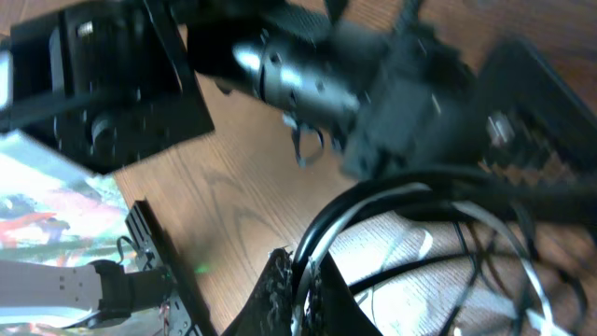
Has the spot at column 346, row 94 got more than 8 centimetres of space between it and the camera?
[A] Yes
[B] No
[A] Yes

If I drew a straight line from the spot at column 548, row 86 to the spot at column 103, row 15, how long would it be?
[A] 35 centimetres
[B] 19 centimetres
[B] 19 centimetres

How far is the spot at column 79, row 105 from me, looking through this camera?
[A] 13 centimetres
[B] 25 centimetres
[A] 13 centimetres

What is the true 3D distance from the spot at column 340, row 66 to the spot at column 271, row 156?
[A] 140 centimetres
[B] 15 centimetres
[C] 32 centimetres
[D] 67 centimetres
[C] 32 centimetres

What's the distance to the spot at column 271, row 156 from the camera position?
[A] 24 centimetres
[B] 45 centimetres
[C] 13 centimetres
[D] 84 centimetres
[B] 45 centimetres

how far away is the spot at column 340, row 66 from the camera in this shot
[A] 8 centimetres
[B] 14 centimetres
[B] 14 centimetres

